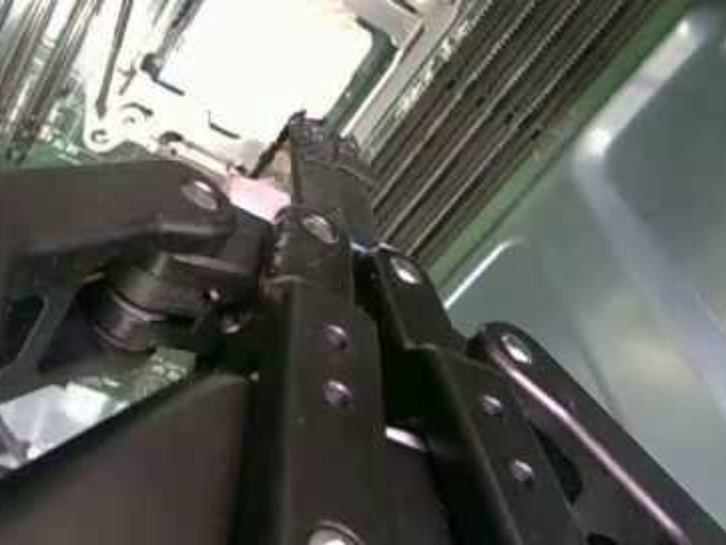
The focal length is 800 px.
Looking through the camera, point x=279, y=75 is about 206 millimetres away.
Point x=351, y=129 appears at a camera distance of 223 millimetres.
Of the two, point x=245, y=531 and point x=506, y=163, the farther is point x=506, y=163.
